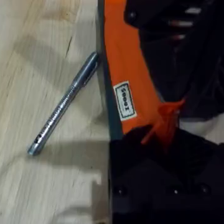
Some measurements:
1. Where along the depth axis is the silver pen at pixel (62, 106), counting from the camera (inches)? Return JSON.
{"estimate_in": 10.3}
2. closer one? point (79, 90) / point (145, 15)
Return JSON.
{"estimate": "point (145, 15)"}
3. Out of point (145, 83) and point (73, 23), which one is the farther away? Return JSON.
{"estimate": "point (73, 23)"}
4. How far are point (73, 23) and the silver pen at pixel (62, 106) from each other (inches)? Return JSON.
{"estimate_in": 4.5}
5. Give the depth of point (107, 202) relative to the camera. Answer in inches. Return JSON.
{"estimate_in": 9.6}
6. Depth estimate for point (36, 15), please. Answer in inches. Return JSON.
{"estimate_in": 11.7}
